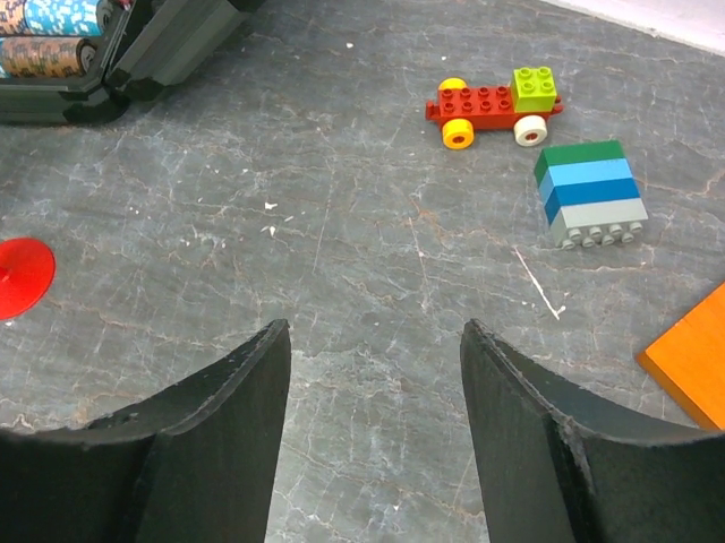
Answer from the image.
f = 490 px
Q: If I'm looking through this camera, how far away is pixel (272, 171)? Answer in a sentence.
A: I'd estimate 17.5 inches.
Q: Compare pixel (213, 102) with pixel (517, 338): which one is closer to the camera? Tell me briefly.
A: Pixel (517, 338).
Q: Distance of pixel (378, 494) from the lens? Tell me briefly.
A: 12.8 inches.
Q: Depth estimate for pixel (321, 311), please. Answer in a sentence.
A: It's roughly 15.1 inches from the lens.
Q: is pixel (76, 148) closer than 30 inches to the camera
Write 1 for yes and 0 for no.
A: 1
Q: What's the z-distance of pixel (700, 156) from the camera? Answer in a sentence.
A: That's 16.4 inches.
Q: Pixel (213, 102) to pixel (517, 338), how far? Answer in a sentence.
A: It comes to 14.2 inches.
